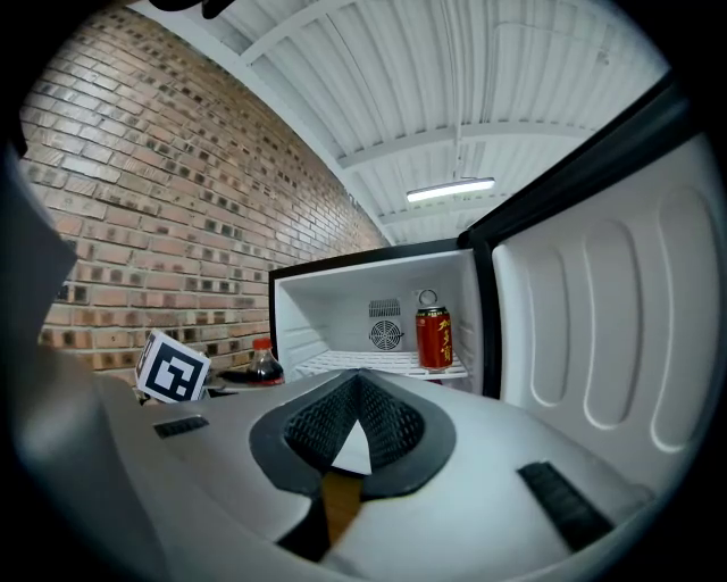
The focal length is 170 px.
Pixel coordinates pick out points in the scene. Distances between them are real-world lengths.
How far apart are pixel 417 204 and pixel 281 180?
2.42 metres

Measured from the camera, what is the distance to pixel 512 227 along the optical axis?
0.13 metres

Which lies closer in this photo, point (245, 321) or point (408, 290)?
point (408, 290)

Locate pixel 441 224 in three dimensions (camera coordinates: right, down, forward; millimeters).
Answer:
(1555, -1269, 3172)

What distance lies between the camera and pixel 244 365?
60.6 cm

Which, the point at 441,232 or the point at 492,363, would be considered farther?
the point at 441,232

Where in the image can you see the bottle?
[265,364]

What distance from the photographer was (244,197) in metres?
0.65

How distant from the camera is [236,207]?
0.62m

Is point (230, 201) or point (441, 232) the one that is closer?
point (230, 201)

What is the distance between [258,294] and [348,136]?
172.4 cm

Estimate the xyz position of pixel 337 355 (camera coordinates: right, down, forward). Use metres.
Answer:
(-0.070, 0.183, 0.443)

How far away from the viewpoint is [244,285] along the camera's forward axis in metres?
0.66

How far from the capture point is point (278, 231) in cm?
85.4

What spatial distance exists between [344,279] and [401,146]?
1880 mm

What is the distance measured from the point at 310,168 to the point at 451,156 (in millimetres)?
1636

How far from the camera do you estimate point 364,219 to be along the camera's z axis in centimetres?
212.3

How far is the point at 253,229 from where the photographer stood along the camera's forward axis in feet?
2.32
